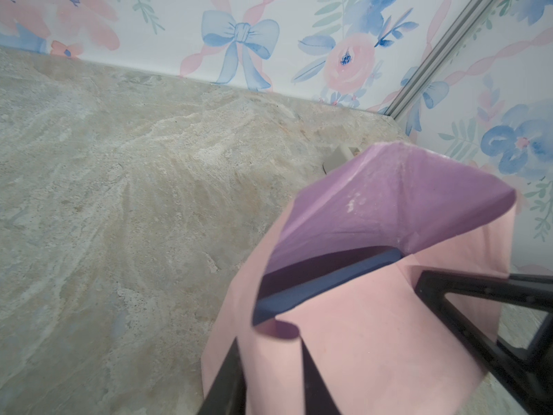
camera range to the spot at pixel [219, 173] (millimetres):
319
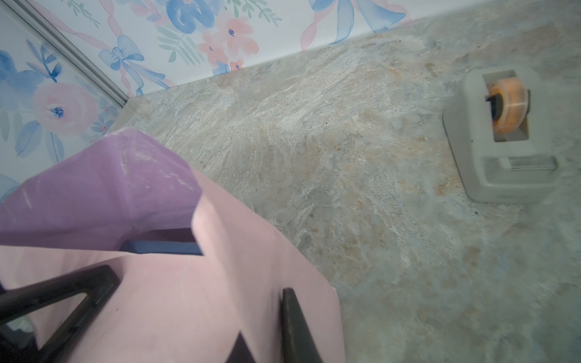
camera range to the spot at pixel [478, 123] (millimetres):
206
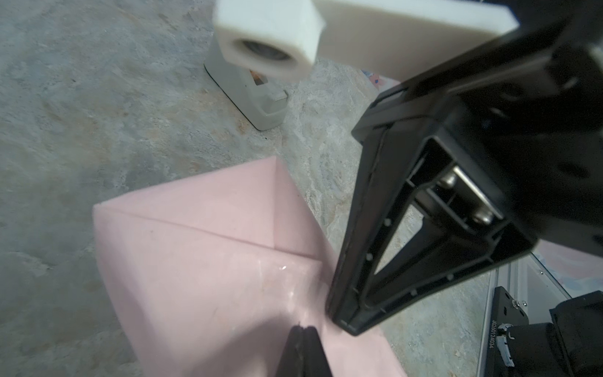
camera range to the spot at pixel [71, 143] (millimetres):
215
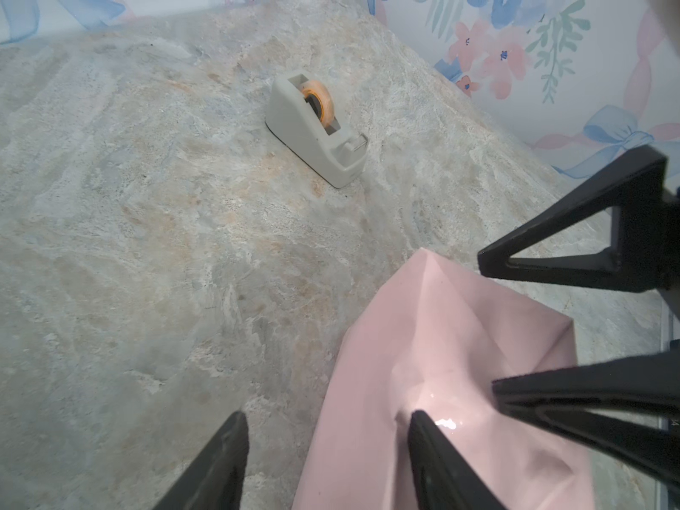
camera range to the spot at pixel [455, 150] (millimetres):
429
